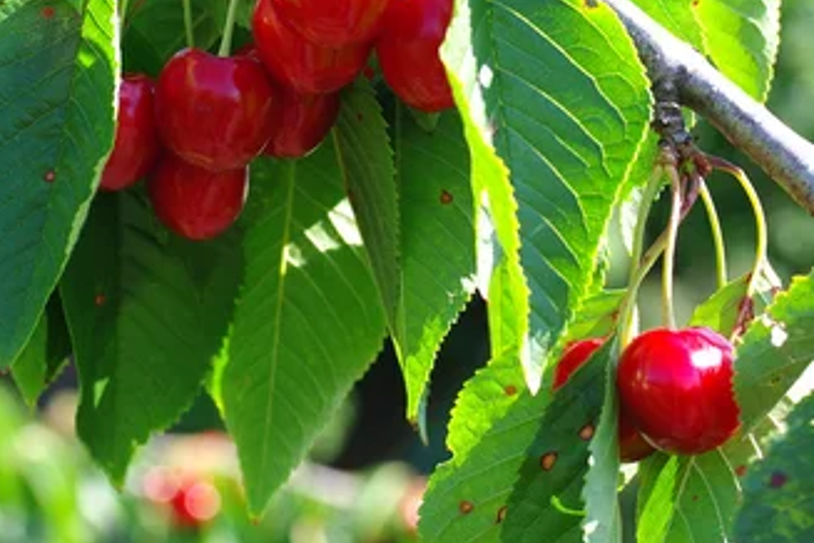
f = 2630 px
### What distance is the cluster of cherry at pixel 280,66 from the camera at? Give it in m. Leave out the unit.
0.468

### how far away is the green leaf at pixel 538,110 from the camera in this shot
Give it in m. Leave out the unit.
0.437

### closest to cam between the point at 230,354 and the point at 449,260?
point at 449,260

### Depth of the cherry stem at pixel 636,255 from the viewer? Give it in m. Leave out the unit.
0.470

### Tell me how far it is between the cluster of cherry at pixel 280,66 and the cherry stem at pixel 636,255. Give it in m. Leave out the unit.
0.072

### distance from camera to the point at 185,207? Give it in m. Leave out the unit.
0.484

